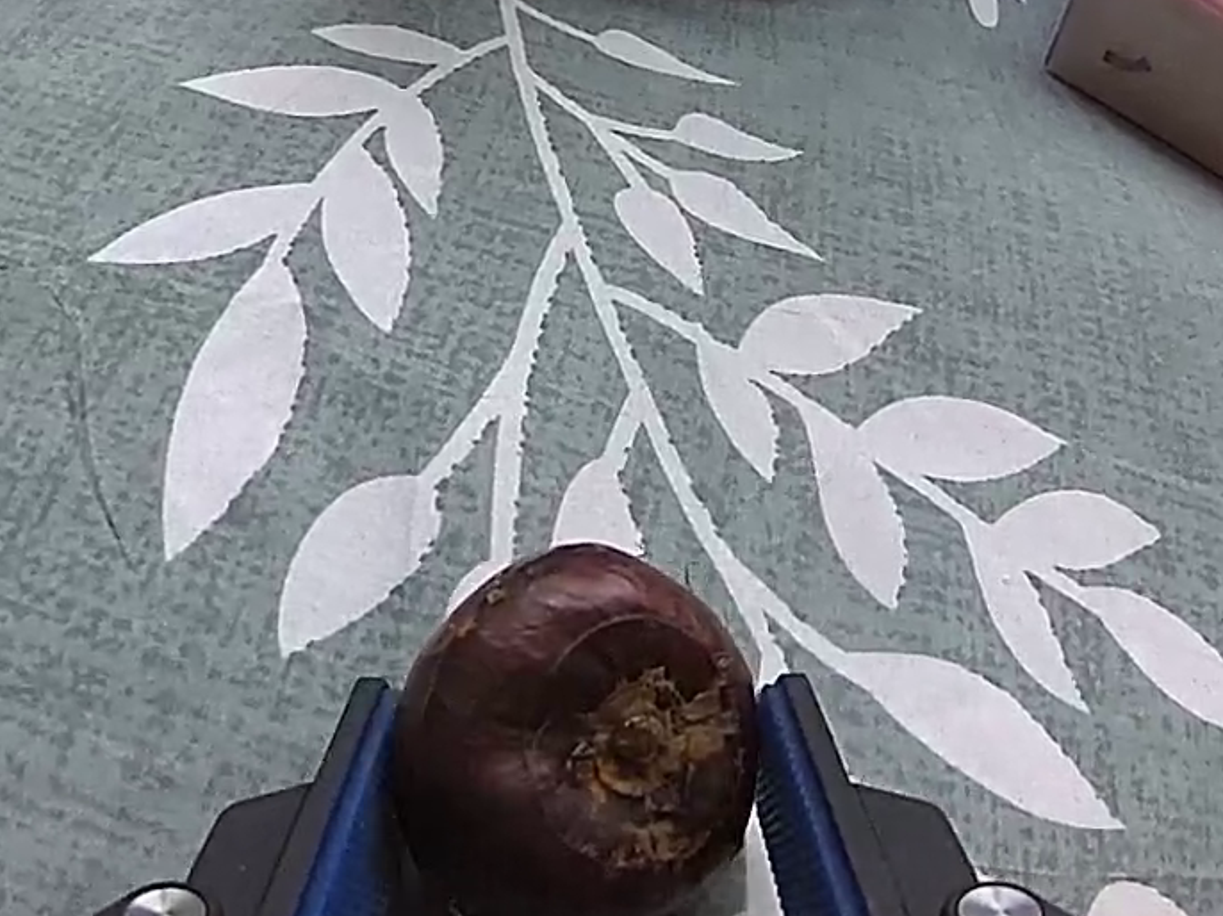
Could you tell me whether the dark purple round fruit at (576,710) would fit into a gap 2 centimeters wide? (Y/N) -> N
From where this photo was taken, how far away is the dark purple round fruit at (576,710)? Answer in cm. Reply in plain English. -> Around 10.5 centimeters.
